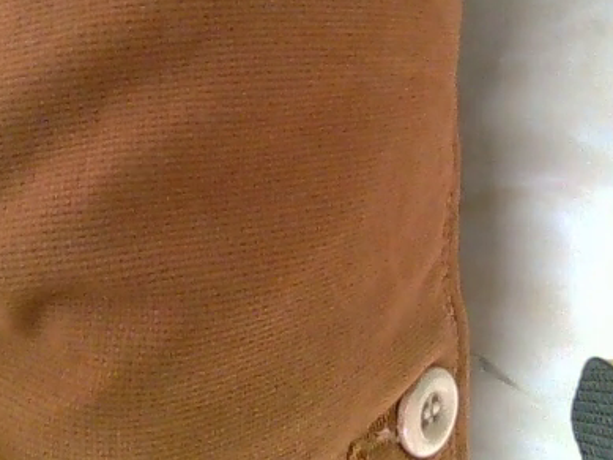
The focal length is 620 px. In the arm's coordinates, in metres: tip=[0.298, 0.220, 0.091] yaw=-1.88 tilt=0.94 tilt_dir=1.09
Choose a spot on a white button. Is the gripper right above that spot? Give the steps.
White button: pixel (429, 407)
Going straight down, the gripper lands at: (281, 392)
Error right in the image ≈ 0.006 m
Error up in the image ≈ -0.014 m
Image right, in the arm's axes = (cos(yaw), sin(yaw)) = (cos(-1.88), sin(-1.88)) = (-0.304, -0.953)
Image up, in the arm's axes = (-sin(yaw), cos(yaw)) = (0.953, -0.304)
Move = error right · image right + error up · image up = 0.006 · (-0.304, -0.953) + (-0.014) · (0.953, -0.304) = (-0.015, -0.001) m
Goal = tip + move = (0.298, 0.220) + (-0.015, -0.001) = (0.283, 0.219) m
Length of the move = √((-0.015)² + (-0.001)²) = 0.015 m
Lined up (within 0.02 m)? 0.015 < 0.02, so yes
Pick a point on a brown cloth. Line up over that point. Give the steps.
Brown cloth: pixel (117, 32)
Going straight down, the gripper lands at: (281, 392)
Error right in the image ≈ -0.010 m
Error up in the image ≈ 0.054 m
Image right, in the arm's axes = (cos(yaw), sin(yaw)) = (cos(-1.88), sin(-1.88)) = (-0.304, -0.953)
Image up, in the arm's axes = (-sin(yaw), cos(yaw)) = (0.953, -0.304)
Move = error right · image right + error up · image up = -0.010 · (-0.304, -0.953) + 0.054 · (0.953, -0.304) = (0.055, -0.007) m
Goal = tip + move = (0.298, 0.220) + (0.055, -0.007) = (0.353, 0.213) m
Length of the move = √(0.055² + (-0.007)²) = 0.055 m
Lined up before moving (within 0.02 m)? 0.055 ≥ 0.02, so no
